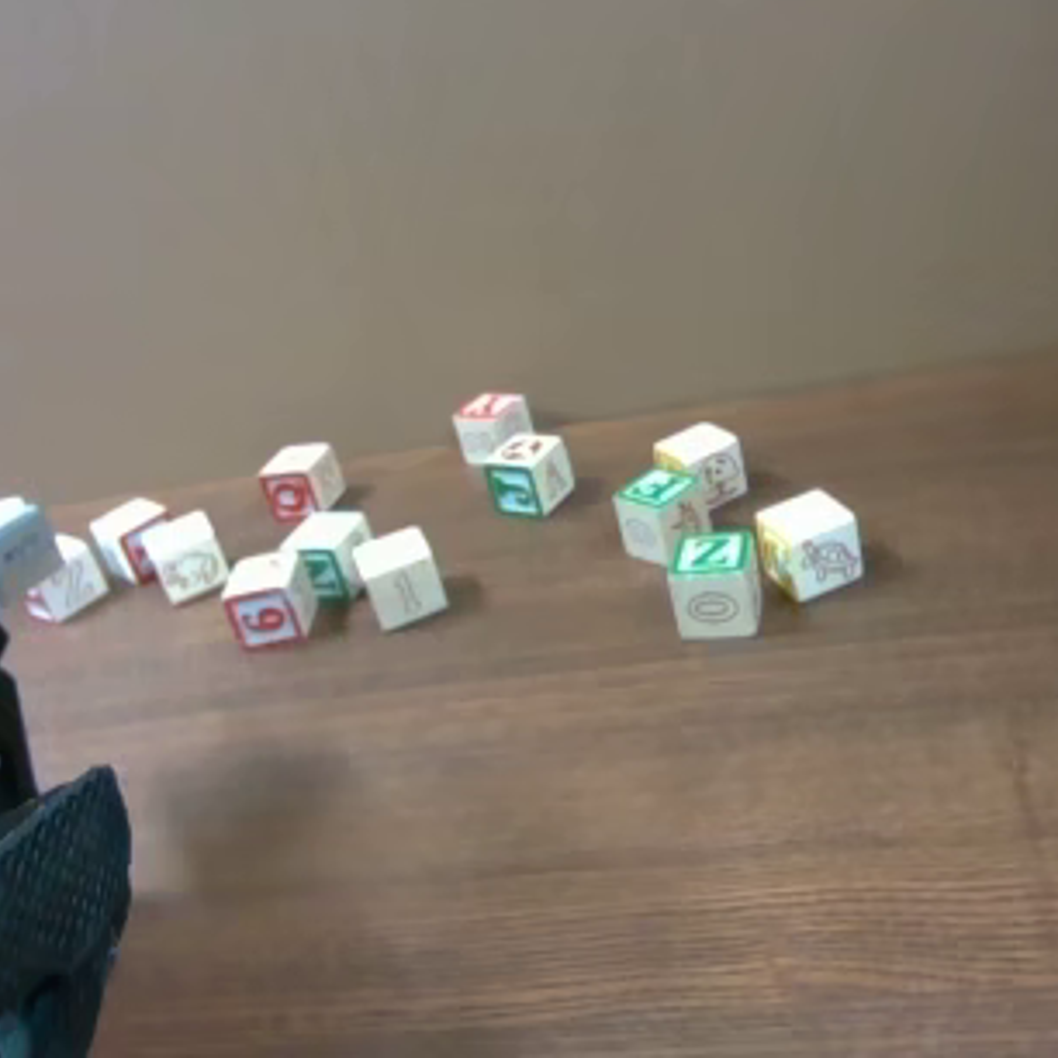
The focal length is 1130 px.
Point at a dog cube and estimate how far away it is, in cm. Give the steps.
Position in the image: (807, 527)
Endpoints: (792, 498), (828, 588)
Size in pixels = √((828 - 792)² + (588 - 498)²) = 97 px
Physical size ≈ 3.8 cm
Depth = focal length · physical size / size in pixels = 1130 · 3.8 / 97 = 44.3 cm
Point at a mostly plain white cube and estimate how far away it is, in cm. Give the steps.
Position in the image: (399, 572)
Endpoints: (386, 538), (417, 622)
Size in pixels = √((417 - 386)² + (622 - 538)²) = 90 px
Physical size ≈ 3.9 cm
Depth = focal length · physical size / size in pixels = 1130 · 3.9 / 90 = 49.0 cm
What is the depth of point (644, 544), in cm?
49.2
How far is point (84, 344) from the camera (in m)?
0.639
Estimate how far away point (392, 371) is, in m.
0.640
